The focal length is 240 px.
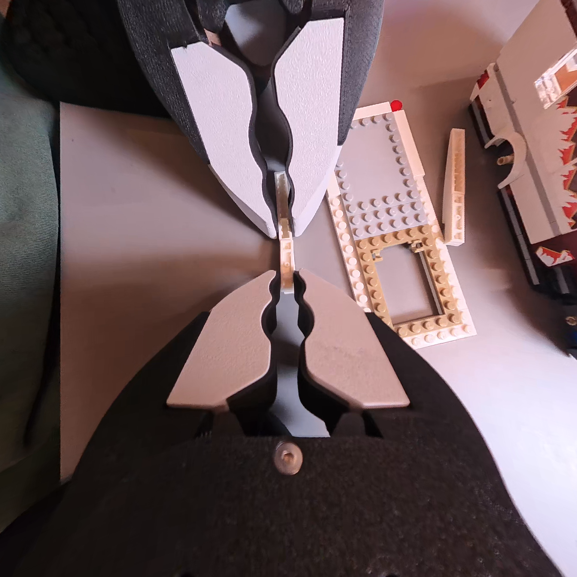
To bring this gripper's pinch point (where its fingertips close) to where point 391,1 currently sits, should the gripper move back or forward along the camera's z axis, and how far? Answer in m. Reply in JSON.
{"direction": "forward", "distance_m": 0.037}

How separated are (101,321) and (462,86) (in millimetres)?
292

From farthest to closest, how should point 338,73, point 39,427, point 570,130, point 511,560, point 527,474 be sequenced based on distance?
point 39,427 > point 527,474 > point 570,130 > point 338,73 > point 511,560

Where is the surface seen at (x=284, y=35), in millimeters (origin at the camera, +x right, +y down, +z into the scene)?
(-2, -110, 105)

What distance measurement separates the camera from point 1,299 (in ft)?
0.417

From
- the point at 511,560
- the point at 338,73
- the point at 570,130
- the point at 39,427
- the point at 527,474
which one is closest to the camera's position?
the point at 511,560

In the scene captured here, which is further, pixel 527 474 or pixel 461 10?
pixel 461 10

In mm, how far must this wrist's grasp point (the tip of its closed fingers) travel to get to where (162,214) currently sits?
95

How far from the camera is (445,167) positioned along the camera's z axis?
0.537 ft

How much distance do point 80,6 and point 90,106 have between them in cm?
5.8

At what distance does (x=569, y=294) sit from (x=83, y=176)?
0.312 m

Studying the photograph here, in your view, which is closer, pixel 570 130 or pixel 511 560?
pixel 511 560

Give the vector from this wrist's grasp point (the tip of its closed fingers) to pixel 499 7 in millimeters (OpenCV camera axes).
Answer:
(157, -199, 35)

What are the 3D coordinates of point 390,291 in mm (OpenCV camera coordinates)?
(65, 2, 153)

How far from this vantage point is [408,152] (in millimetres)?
160

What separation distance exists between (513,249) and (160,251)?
228 mm

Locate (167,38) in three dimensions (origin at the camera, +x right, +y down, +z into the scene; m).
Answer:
(-0.045, -0.092, 0.089)

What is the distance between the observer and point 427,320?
0.475 feet

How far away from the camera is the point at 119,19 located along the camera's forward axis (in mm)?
158

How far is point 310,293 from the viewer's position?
0.107 m

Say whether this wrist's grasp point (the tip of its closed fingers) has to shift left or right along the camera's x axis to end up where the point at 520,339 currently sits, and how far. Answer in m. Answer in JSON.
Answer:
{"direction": "right", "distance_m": 0.142}

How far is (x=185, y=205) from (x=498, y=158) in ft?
0.700

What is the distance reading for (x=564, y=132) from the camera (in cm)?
11.9

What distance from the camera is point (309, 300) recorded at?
4.02 inches

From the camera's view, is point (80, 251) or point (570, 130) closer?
point (570, 130)

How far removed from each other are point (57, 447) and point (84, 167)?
20.0cm

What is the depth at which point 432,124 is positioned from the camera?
0.168 metres
